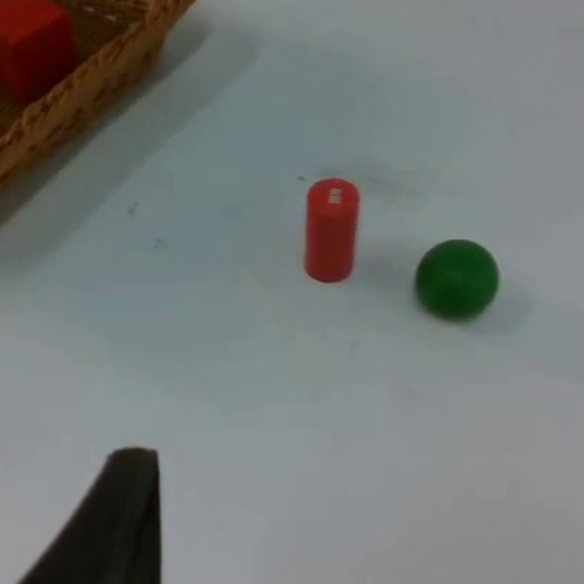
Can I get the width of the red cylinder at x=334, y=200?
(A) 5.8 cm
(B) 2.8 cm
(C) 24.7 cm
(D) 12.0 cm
(B)
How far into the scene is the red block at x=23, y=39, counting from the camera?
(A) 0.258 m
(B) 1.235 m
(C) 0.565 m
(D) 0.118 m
(C)
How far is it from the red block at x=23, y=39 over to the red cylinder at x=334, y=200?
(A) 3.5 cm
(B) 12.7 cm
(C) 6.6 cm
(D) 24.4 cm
(D)
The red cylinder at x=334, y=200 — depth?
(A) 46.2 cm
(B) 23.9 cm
(A)
